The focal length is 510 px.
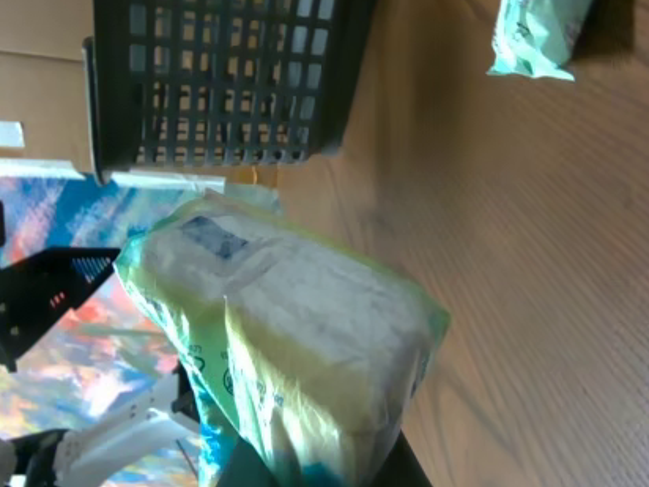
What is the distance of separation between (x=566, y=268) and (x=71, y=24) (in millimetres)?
840

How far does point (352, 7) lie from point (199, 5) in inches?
5.98

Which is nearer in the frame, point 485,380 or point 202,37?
point 485,380

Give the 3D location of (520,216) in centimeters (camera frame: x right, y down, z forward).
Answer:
(10.8, -1.5, 28.6)

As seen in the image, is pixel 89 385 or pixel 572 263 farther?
pixel 89 385

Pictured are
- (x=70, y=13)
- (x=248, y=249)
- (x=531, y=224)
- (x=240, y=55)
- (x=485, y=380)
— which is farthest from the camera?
(x=70, y=13)

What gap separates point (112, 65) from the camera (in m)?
0.48

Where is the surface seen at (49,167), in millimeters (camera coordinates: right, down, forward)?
(-507, -139, 920)

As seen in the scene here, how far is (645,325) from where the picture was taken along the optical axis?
0.678 ft

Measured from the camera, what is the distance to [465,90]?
34.8cm

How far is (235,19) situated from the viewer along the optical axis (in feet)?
1.62

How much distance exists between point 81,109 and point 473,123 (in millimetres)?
767

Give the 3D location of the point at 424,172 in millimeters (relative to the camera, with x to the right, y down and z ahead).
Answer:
(77, -55, 402)

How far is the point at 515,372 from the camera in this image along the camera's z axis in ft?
0.93

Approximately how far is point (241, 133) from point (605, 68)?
40.3cm

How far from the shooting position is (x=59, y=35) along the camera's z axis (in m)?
0.81

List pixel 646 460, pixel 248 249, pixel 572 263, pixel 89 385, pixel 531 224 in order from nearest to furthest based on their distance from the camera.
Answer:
pixel 248 249, pixel 646 460, pixel 572 263, pixel 531 224, pixel 89 385

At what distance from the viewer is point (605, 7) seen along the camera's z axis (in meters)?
0.24

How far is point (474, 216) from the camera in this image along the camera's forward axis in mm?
330

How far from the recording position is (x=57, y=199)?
3.169 ft

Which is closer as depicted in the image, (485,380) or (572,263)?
(572,263)

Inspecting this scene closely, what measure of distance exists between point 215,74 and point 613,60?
38.6 centimetres

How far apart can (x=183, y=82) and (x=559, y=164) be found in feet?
1.26
